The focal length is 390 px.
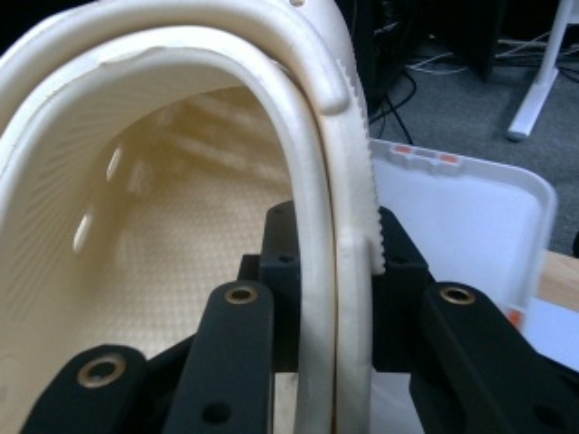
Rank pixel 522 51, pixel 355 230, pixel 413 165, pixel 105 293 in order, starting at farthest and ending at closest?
pixel 522 51, pixel 413 165, pixel 105 293, pixel 355 230

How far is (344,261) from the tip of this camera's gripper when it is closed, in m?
0.04

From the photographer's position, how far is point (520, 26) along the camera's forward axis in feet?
5.37

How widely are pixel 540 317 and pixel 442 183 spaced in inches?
7.32

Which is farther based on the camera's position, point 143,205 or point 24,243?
point 143,205

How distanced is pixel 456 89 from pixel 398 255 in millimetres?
1794

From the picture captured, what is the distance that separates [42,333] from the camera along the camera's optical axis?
0.12 meters

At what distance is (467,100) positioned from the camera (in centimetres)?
158.2

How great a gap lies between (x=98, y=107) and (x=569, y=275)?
0.41 metres

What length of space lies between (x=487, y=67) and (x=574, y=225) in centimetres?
67.6

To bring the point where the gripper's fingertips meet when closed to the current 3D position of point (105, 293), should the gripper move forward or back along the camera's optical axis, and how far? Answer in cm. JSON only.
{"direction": "forward", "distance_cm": 4.1}

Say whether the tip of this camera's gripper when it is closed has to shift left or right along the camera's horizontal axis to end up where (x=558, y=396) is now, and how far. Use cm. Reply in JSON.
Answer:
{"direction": "right", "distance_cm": 2.6}

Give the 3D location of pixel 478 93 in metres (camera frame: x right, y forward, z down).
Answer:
(0.774, 1.606, -0.507)

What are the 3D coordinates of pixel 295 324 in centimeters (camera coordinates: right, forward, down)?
(0.1, 7.6, 2.1)

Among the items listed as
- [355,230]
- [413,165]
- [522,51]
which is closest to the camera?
[355,230]

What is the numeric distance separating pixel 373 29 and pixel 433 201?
152.8cm

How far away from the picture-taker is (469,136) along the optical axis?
4.698ft

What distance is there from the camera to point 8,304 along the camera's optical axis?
95 millimetres

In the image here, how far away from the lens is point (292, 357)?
7.7cm

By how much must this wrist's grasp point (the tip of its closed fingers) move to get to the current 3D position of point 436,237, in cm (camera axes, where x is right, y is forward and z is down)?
(6.6, 8.5, 0.4)

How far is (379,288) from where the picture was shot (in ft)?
0.25

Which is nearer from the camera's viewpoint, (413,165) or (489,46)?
(413,165)

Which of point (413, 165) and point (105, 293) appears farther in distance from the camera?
point (413, 165)

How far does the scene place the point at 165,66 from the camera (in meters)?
0.08

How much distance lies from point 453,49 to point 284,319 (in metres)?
1.79

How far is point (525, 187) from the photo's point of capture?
0.666ft

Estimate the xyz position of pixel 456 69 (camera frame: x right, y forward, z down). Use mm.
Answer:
(748, 1753, -659)
